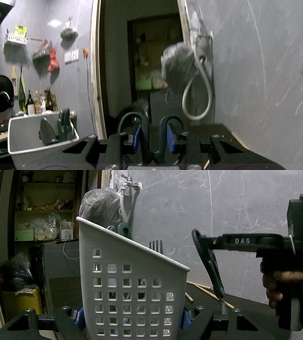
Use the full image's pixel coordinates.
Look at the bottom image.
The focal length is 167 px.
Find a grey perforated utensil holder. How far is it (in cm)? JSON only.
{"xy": [131, 284], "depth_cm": 10.4}
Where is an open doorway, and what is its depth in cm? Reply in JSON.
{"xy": [51, 196], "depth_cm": 185.8}
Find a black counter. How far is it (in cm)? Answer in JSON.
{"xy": [247, 302], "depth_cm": 38.2}
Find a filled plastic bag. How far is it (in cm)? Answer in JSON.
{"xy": [100, 204], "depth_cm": 75.3}
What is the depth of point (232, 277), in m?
0.46
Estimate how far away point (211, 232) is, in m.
0.52
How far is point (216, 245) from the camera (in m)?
0.21
